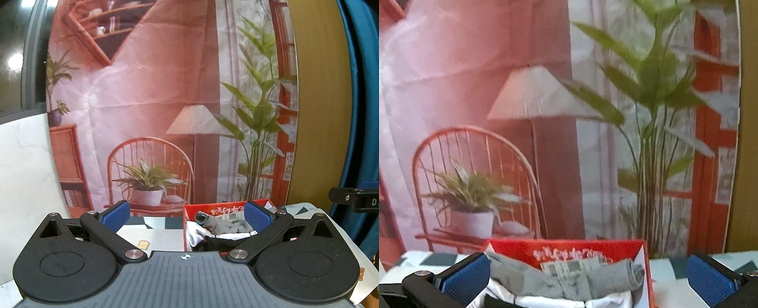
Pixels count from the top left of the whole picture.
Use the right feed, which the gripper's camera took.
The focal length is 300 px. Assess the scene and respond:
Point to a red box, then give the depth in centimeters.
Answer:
(650,301), 37.9 centimeters

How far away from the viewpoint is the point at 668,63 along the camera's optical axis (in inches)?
25.11

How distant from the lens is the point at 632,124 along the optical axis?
2.286 feet

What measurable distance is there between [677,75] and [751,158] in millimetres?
270

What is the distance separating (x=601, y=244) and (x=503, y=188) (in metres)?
0.368

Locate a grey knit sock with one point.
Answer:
(557, 283)

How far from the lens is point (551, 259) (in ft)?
1.838

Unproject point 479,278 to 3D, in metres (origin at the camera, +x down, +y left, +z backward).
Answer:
(0.050, 0.037, -0.113)

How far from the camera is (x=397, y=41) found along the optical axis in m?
0.728

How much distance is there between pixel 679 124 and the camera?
67.5cm

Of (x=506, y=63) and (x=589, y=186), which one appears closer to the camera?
(x=506, y=63)

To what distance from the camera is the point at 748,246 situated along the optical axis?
687 mm

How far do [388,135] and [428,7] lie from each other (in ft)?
1.311

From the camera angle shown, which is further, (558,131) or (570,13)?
(558,131)

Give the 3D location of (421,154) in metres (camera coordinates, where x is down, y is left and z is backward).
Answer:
(-0.008, 0.433, -0.821)

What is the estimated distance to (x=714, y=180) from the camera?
2.278 feet

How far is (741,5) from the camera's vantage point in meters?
0.557

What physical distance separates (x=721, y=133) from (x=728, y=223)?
0.248m

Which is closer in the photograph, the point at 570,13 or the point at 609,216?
the point at 570,13
